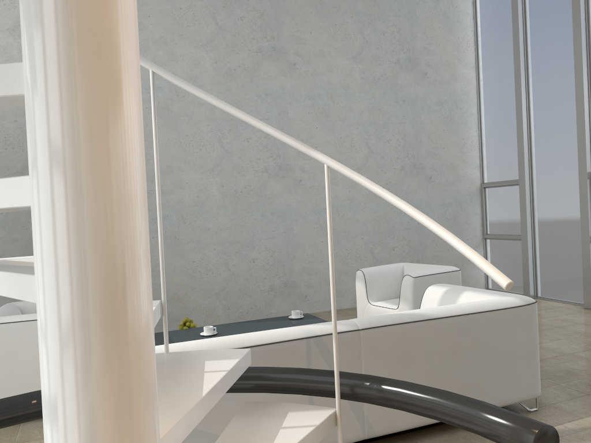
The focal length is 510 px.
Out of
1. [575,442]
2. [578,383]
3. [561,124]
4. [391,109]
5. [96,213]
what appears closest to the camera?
[96,213]

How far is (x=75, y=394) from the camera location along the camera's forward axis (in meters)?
0.85

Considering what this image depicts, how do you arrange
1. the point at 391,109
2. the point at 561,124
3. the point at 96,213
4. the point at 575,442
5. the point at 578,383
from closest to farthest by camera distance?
1. the point at 96,213
2. the point at 575,442
3. the point at 578,383
4. the point at 561,124
5. the point at 391,109

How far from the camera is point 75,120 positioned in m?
0.85

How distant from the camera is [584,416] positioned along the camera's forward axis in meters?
3.08

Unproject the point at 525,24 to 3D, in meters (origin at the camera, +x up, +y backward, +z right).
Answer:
(2.64, -6.87, 3.09)

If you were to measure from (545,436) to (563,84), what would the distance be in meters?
6.13

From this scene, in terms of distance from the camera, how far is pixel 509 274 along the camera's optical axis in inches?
289

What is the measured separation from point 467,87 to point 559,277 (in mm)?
3038

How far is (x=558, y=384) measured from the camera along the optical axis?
11.9 ft

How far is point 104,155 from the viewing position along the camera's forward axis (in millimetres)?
865

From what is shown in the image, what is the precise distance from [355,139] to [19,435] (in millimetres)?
5127

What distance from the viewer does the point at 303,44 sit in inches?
261

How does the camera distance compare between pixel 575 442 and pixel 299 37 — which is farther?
pixel 299 37

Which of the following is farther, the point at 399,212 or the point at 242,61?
the point at 399,212

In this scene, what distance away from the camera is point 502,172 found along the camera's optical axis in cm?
739

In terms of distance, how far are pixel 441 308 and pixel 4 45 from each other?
5124 millimetres

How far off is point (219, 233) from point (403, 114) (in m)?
3.11

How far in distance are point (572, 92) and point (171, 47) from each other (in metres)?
4.89

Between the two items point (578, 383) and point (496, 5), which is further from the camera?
point (496, 5)

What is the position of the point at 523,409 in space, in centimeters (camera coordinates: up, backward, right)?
(-118, -322, 143)

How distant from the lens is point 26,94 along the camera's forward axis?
876 millimetres

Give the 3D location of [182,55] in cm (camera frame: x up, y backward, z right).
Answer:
(197, -604, -134)
